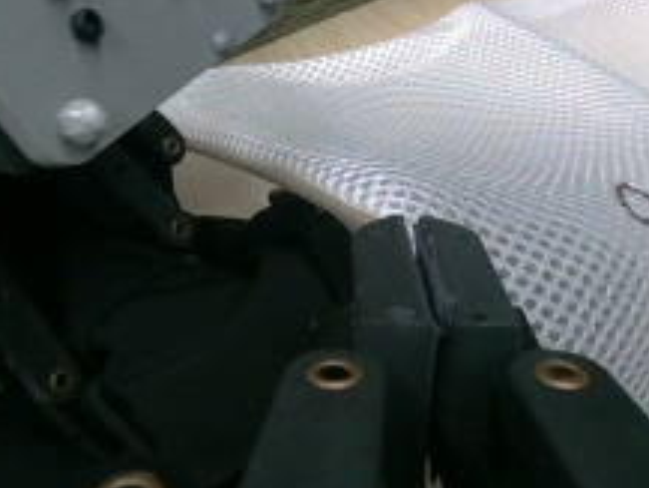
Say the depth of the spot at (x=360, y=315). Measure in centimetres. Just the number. 8.2
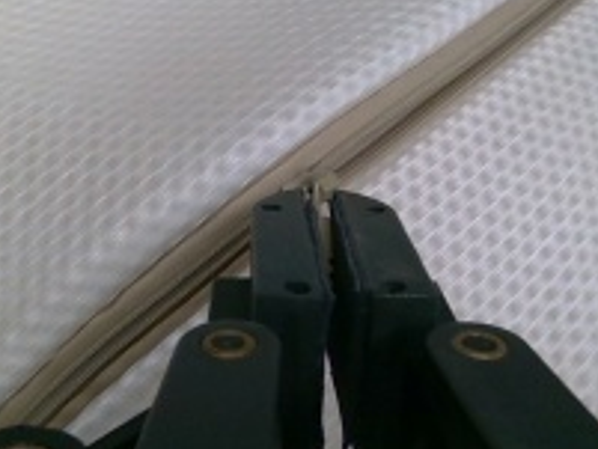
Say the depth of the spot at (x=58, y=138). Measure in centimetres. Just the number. 12.8
